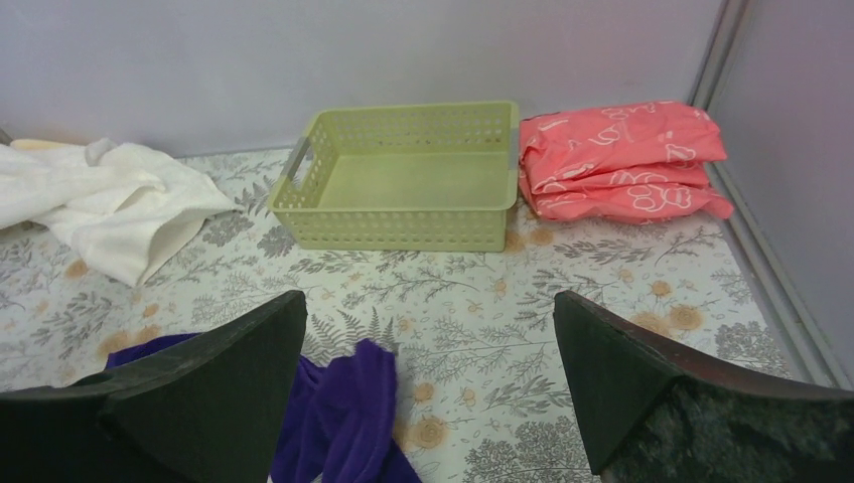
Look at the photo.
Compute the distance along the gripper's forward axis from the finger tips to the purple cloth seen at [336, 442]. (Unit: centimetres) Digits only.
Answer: 2.4
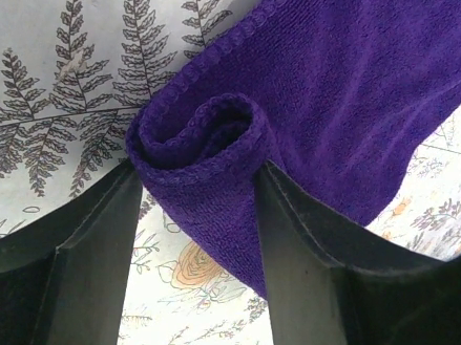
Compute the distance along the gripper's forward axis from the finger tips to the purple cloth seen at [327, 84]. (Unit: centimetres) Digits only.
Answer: 3.6
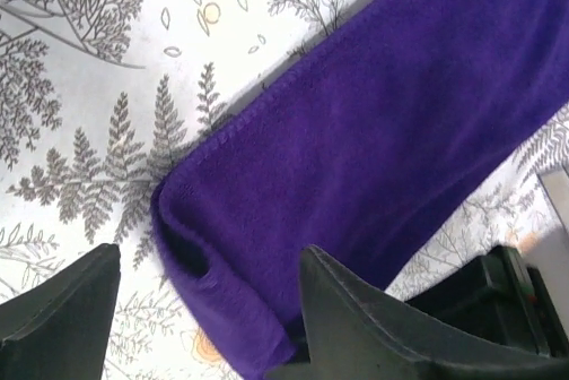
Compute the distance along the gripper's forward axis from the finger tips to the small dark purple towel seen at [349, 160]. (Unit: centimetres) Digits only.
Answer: 8.4
